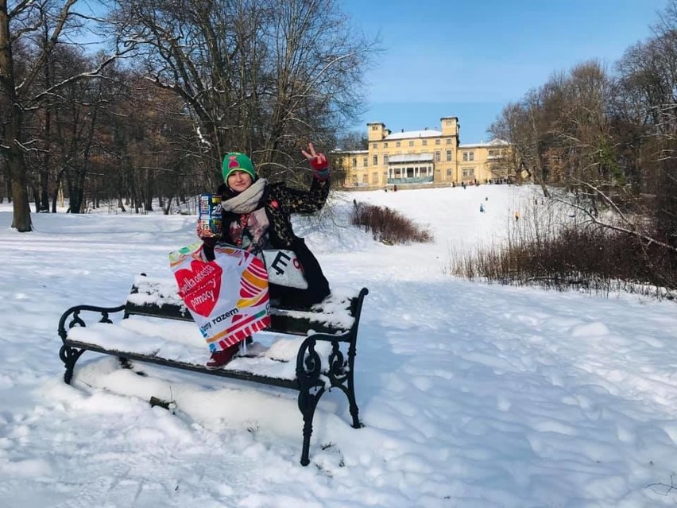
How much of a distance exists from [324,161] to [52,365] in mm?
2823

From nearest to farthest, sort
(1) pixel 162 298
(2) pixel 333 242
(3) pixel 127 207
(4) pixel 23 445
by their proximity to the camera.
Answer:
(4) pixel 23 445 → (1) pixel 162 298 → (2) pixel 333 242 → (3) pixel 127 207

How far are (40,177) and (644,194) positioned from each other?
32946 millimetres

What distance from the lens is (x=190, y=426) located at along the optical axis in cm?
311

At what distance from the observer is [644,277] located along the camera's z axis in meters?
10.9

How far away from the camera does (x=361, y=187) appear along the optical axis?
2857 inches

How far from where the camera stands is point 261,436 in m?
3.03

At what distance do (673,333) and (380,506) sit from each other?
5.60 meters

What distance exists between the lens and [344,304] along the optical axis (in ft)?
11.0

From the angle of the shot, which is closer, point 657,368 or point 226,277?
point 226,277

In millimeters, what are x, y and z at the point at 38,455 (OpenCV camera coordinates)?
(-1686, 1130, 2686)

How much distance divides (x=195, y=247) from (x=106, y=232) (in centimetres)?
1921

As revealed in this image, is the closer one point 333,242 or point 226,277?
point 226,277

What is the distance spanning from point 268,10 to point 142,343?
1737 centimetres

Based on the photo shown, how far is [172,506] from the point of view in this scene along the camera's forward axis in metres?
2.33

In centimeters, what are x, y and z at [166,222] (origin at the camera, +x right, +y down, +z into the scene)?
(-895, -165, 2486)

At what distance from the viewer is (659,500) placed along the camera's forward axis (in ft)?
8.57

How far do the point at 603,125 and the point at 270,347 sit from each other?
42793 millimetres

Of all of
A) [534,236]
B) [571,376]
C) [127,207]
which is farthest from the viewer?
[127,207]

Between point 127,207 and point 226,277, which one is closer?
point 226,277

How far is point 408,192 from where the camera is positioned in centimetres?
5472

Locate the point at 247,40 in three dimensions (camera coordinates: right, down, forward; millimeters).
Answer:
(-3365, -7905, 17672)

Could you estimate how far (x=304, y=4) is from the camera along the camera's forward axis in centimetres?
1836
